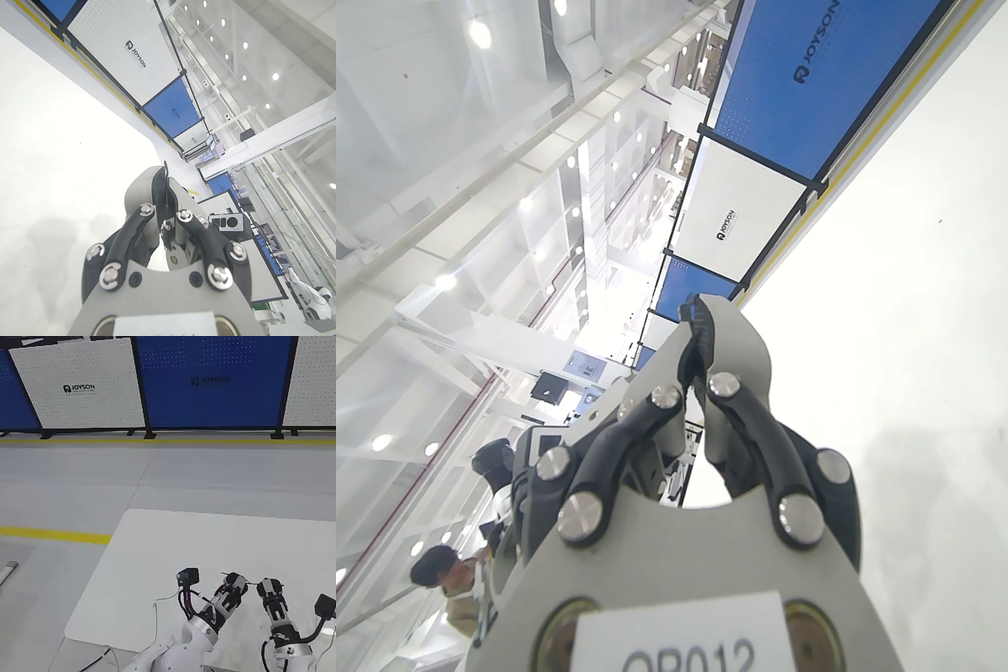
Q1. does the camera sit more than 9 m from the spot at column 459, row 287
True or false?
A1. False.

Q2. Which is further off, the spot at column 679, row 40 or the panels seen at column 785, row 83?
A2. That's the spot at column 679, row 40.

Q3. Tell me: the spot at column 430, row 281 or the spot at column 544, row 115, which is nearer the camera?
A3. the spot at column 430, row 281

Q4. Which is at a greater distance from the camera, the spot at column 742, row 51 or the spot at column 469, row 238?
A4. The spot at column 469, row 238 sits farther back.

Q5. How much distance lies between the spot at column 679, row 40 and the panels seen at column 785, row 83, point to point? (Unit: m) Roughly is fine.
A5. ~6.2 m

